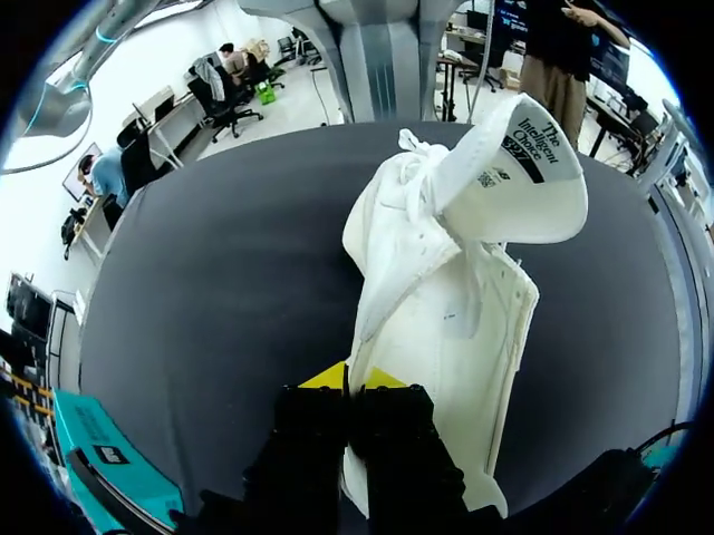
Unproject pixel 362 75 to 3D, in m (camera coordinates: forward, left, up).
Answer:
(0.494, -0.019, 0.564)

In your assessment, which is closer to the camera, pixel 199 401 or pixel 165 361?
pixel 199 401

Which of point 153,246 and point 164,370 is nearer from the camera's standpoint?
point 164,370

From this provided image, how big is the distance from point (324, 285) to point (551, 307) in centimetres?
25.5

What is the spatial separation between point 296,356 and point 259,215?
0.684ft

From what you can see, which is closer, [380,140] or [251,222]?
[251,222]

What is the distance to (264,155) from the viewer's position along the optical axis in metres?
0.396

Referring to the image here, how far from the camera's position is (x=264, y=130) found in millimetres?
2024

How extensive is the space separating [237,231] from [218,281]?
0.081 meters

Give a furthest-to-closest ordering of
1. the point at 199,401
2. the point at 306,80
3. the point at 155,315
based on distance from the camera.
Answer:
the point at 306,80 > the point at 155,315 > the point at 199,401

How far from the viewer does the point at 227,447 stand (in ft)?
0.582

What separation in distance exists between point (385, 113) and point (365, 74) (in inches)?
5.69

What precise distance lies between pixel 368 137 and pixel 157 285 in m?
0.449

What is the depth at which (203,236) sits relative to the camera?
0.323 m

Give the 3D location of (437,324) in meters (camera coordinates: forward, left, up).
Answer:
(0.182, -0.068, -0.042)

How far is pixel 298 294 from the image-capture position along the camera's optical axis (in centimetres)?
24.8

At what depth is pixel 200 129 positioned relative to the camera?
111.85 inches

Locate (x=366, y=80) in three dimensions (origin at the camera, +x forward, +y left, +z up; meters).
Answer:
(0.504, -0.032, 0.548)

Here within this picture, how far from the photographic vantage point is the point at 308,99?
2.281 metres

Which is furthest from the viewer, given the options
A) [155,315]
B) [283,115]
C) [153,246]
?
[283,115]

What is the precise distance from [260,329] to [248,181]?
27.2 centimetres

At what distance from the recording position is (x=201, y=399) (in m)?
0.206

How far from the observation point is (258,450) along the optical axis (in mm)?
175
